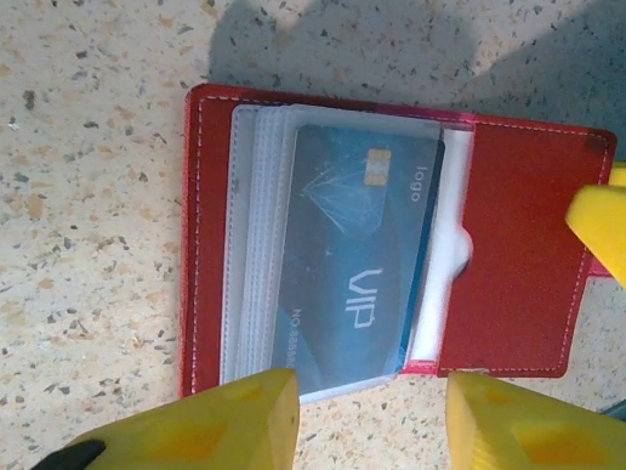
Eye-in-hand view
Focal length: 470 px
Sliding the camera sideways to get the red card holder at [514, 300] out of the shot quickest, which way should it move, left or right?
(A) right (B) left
B
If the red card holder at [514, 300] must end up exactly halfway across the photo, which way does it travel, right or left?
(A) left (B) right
A
